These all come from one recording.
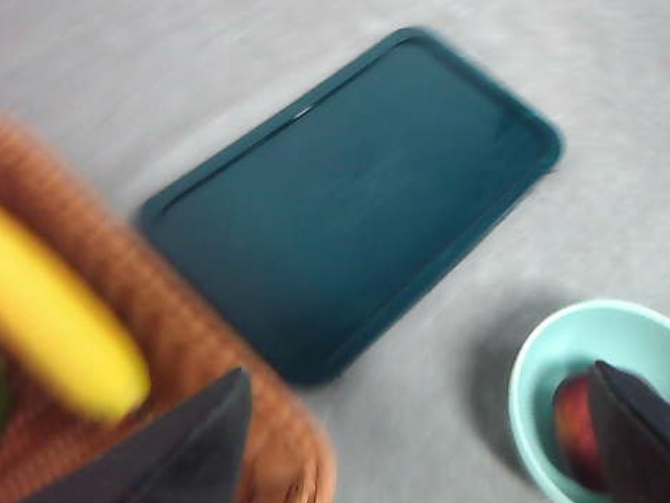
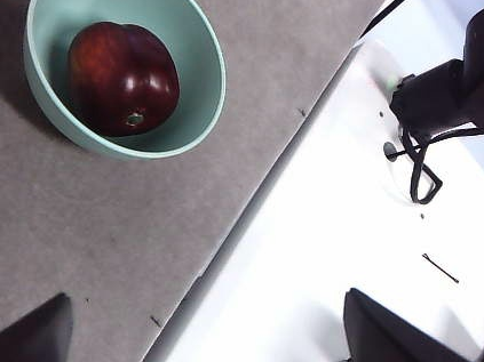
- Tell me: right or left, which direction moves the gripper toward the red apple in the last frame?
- Left
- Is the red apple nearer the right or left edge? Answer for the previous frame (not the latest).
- Right
